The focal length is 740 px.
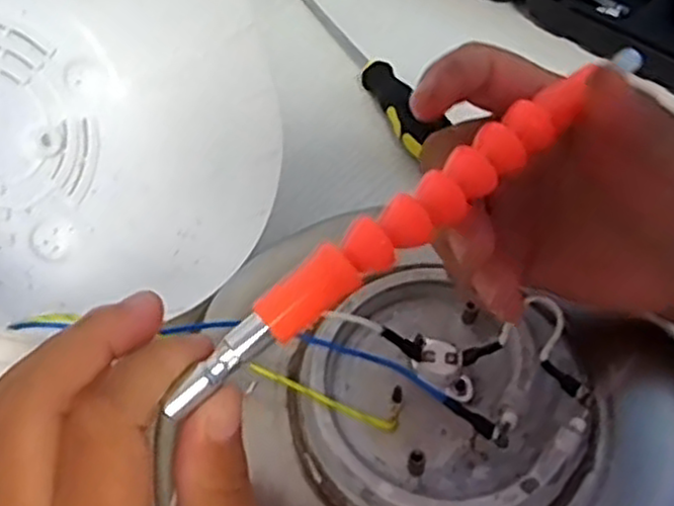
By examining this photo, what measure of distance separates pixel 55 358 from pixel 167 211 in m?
0.260

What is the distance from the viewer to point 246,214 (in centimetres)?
39.7

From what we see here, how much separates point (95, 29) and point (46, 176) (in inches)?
3.70

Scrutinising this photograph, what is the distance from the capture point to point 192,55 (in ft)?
1.426

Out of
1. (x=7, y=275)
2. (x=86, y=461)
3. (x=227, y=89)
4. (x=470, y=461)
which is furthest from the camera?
(x=227, y=89)

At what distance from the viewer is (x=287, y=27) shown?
0.545 meters

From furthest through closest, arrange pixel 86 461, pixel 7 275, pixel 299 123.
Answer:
pixel 299 123, pixel 7 275, pixel 86 461

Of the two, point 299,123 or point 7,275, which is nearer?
point 7,275

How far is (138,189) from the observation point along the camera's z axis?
0.444m

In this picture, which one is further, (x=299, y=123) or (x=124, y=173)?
(x=299, y=123)

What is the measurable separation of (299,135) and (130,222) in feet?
0.420

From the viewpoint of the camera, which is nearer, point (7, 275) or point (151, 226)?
point (7, 275)

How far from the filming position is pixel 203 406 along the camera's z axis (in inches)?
7.63

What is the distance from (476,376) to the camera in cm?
29.3

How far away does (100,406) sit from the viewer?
0.573 ft

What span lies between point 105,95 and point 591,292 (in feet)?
1.028

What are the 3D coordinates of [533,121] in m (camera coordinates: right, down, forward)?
(0.059, -0.040, 0.219)

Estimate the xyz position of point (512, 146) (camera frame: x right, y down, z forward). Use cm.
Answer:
(5.1, -3.2, 21.4)

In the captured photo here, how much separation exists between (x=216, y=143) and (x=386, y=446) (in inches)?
8.93

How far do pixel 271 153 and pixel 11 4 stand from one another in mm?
176

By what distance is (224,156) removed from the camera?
0.433m

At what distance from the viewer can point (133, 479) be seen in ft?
0.571

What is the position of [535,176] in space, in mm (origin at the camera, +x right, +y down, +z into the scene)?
(68, -27, 254)
